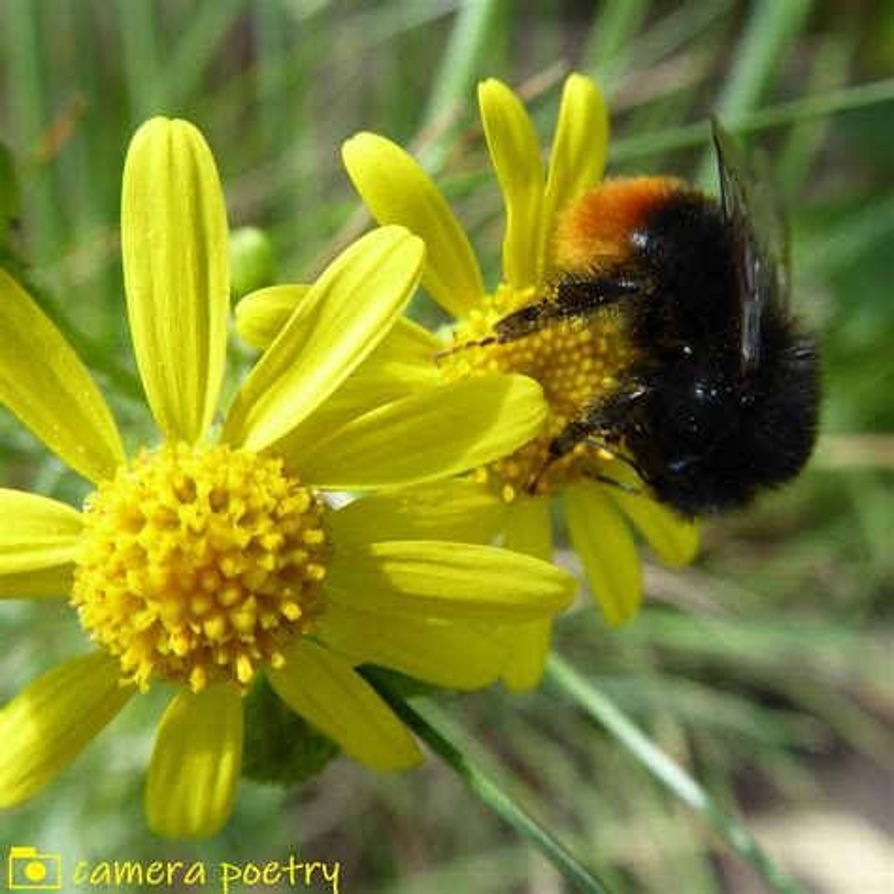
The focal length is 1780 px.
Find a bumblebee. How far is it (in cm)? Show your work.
Pixel: (687, 332)
Edges: (645, 178), (732, 506)
Span in the image = √((732 - 645)² + (506 - 178)²) = 339 px
Physical span ≈ 1.3 cm
Distance = focal length · physical span / span in the image = 1780 · 1.3 / 339 = 6.8 cm
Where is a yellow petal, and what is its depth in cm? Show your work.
Pixel: (174, 274)
Edges: (166, 119), (185, 440)
Span in the image = √((185 - 166)² + (440 - 119)²) = 322 px
Physical span ≈ 1.1 cm
Distance = focal length · physical span / span in the image = 1780 · 1.1 / 322 = 6.1 cm
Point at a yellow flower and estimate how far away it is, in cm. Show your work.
Pixel: (536, 353)
Edges: (480, 87), (610, 619)
Span in the image = √((610 - 480)² + (619 - 87)²) = 548 px
Physical span ≈ 2.1 cm
Distance = focal length · physical span / span in the image = 1780 · 2.1 / 548 = 6.8 cm
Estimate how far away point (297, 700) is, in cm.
6.3
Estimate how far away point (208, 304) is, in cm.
6.2
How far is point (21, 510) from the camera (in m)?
0.061
